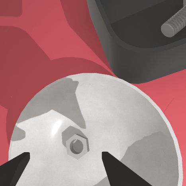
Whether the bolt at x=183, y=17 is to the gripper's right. Yep
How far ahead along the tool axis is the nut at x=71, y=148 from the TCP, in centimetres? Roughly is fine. 4 cm
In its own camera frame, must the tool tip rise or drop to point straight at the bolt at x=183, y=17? Up
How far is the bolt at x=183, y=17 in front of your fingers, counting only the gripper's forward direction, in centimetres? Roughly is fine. 3 cm
